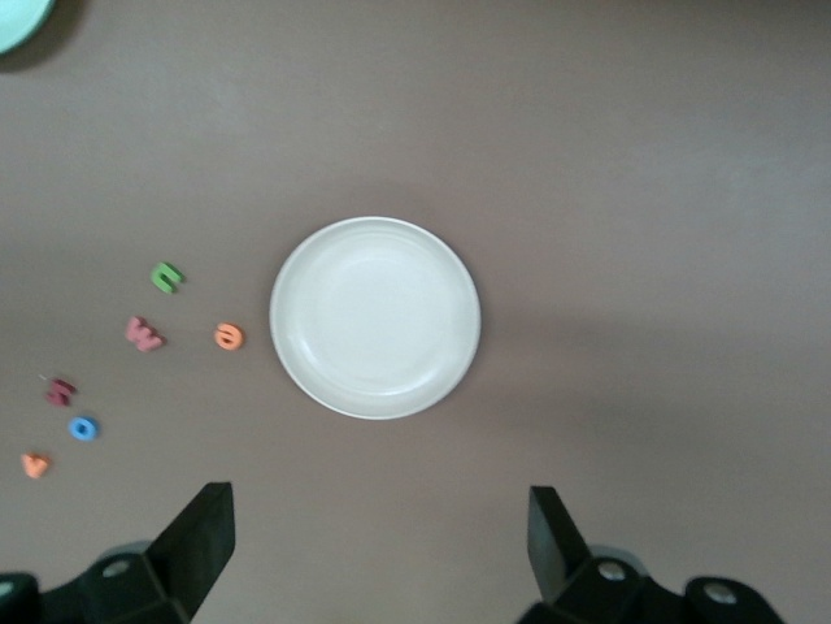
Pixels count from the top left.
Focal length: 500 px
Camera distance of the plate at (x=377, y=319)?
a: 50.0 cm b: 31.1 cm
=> a
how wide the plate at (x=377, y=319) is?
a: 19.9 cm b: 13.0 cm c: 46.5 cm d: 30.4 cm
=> a
